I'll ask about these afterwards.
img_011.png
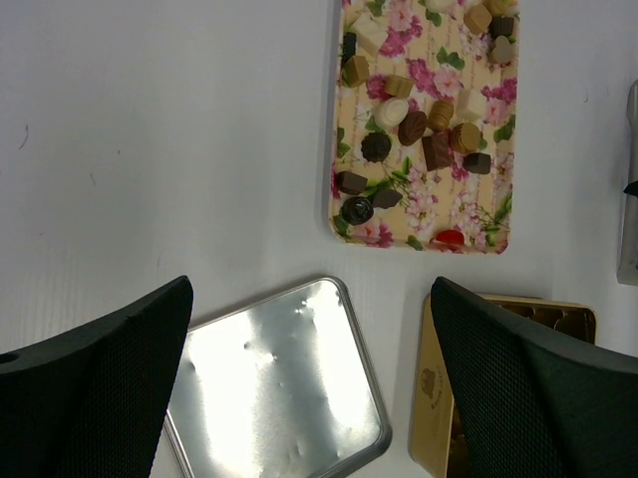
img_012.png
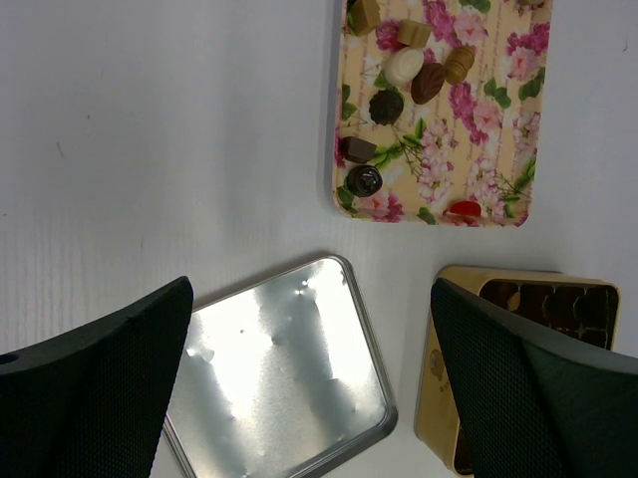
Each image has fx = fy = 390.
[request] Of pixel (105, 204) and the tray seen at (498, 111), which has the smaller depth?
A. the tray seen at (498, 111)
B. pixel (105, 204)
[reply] B
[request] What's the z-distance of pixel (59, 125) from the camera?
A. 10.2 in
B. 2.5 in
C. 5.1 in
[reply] A
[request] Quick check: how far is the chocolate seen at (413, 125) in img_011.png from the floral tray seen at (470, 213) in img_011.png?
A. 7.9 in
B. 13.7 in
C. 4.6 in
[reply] C
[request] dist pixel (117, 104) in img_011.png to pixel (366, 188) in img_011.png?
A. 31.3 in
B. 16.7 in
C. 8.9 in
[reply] C
